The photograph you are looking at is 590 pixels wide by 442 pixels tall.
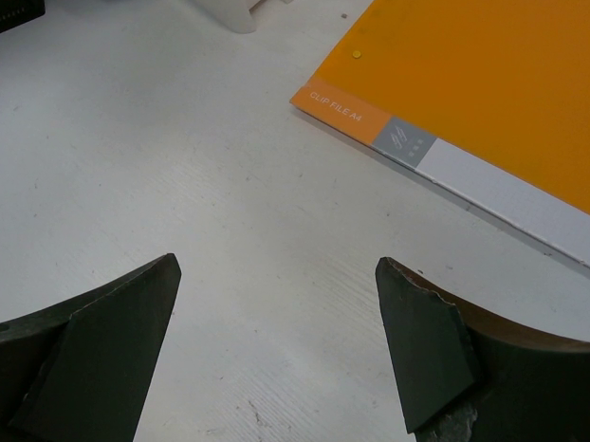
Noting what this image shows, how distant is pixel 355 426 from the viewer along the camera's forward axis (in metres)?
0.256

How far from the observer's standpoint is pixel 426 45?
336mm

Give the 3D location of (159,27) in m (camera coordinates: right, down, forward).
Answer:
(-0.153, -0.219, 0.417)

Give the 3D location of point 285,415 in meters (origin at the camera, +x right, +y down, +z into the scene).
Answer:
(-0.007, 0.141, 0.265)

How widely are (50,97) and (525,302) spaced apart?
0.503 meters

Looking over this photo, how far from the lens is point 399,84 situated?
0.326 meters

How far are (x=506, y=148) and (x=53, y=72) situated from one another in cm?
47.8

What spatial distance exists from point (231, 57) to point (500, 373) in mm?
389

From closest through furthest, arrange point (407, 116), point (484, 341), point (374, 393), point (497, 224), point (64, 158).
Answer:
1. point (484, 341)
2. point (374, 393)
3. point (497, 224)
4. point (407, 116)
5. point (64, 158)

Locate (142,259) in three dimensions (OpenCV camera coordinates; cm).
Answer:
(-13.5, 3.4, 32.6)

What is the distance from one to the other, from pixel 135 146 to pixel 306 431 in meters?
0.299

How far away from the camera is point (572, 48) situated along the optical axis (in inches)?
12.37

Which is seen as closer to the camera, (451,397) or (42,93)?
(451,397)

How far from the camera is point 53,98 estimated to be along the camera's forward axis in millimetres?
410

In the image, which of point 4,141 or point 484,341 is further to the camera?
point 4,141

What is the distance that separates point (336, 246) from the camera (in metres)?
0.300

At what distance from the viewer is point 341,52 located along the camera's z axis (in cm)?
34.7

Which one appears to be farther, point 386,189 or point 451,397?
point 386,189

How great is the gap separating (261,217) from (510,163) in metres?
0.203

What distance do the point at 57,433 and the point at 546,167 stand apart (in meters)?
0.329

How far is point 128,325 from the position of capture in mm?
105

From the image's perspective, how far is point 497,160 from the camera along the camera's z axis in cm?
28.9

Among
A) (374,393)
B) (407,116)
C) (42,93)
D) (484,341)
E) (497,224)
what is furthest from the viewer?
(42,93)
